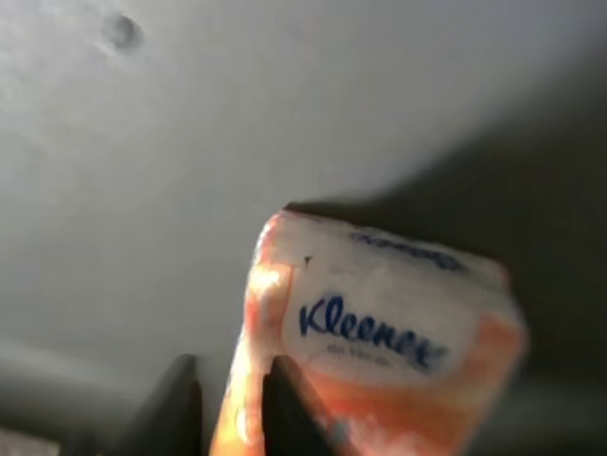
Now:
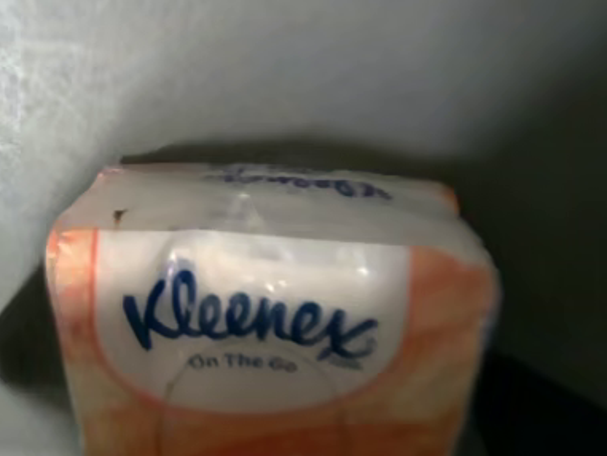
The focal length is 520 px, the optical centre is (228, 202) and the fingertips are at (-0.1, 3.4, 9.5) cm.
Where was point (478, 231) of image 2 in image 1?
[521, 305]
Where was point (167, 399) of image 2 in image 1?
[307, 364]
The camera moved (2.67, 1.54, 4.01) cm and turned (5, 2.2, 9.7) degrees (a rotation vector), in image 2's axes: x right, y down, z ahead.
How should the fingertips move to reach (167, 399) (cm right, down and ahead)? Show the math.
Same point in image 1: (307, 364)
Lens distortion: small
Without the rotation = (307, 364) rotated by (-5, -2.2, -9.7) degrees = (319, 399)
Disparity in x = 319 - 167 = 152 px
Pixels from centre = 319 - 228 = 91 px
Depth = (focal length · move right - pixels from centre · move ahead) / disparity = (520 · 2.67 - 91 · 4.01) / 152 = (1388.4 - 364.91) / 152 = 1023.49 / 152 = 6.7 cm
Right of the camera = (x - centre x) · depth / focal length = (167 - 228) · 6.7 / 520 = -0.8 cm
Down from the camera = (y - centre y) · depth / focal length = (399 - 202) · 6.7 / 520 = 2.5 cm
From the fingertips = (right, down, depth) - fingertips = (-0.8, 2.5, 6.7) - (-0.1, 3.4, 9.5) = (-0.7, -0.9, -2.8) cm
Would the fingertips close on that exact spot? no
